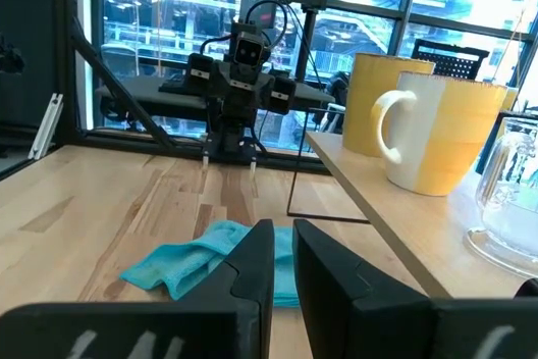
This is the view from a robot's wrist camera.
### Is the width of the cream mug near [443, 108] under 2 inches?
Nope.

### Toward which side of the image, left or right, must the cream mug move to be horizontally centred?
Left.

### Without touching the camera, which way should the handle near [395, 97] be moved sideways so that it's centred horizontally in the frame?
Left.

